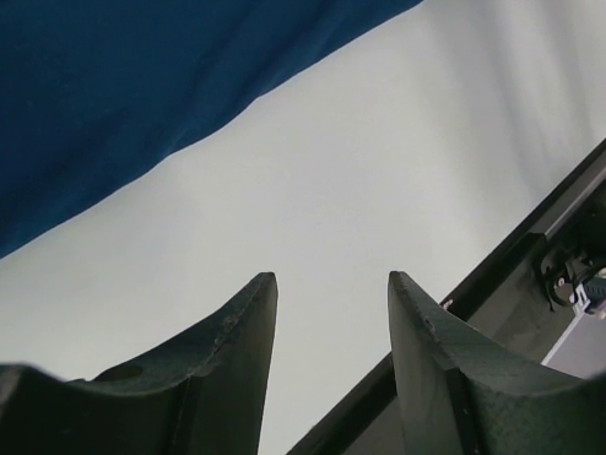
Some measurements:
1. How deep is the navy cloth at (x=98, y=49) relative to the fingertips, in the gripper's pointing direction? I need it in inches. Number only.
5.7
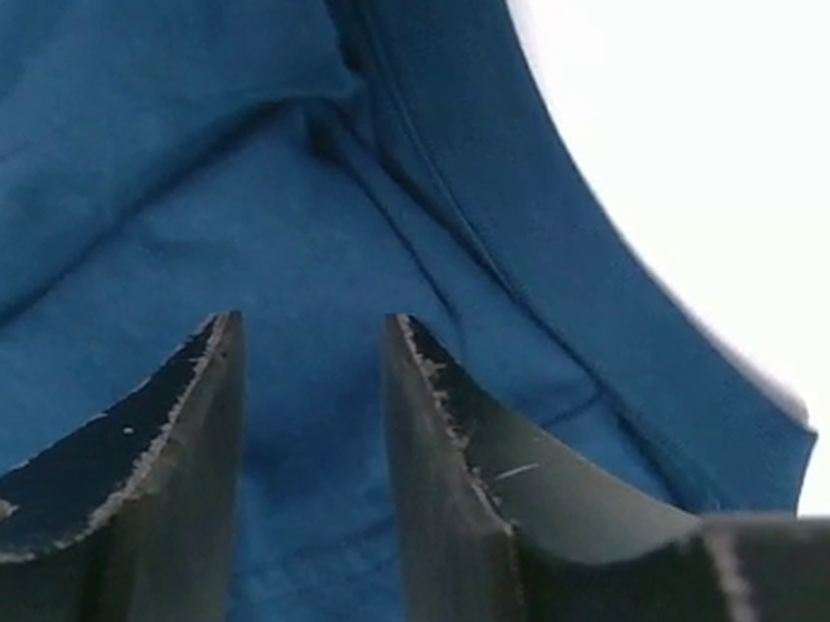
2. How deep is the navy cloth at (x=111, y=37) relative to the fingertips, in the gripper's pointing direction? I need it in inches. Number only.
2.4
